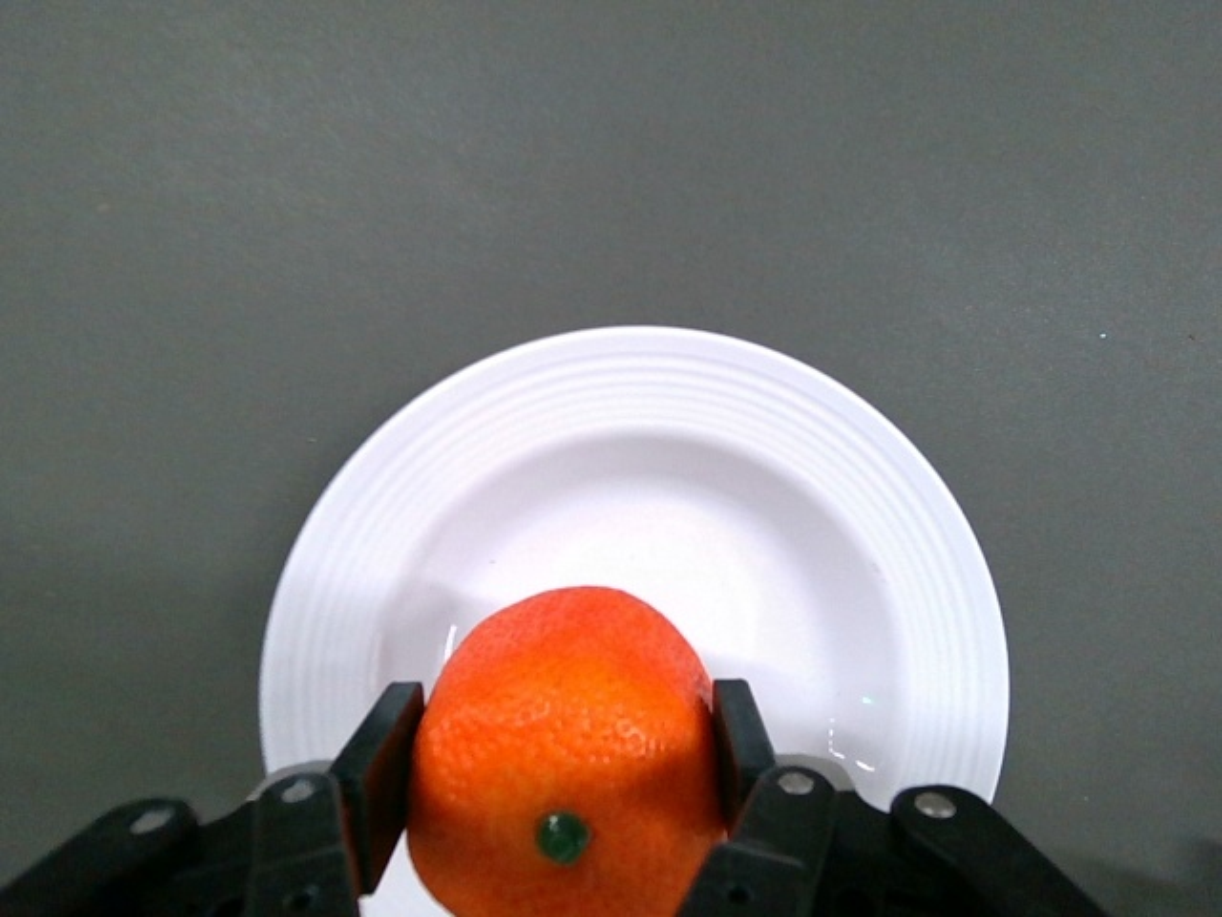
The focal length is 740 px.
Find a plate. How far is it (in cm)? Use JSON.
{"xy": [690, 469], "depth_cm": 23.4}
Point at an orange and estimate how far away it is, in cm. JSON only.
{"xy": [562, 791], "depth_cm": 13.4}
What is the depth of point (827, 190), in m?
0.25
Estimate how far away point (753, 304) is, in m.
0.25
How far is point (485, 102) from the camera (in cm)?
24.2
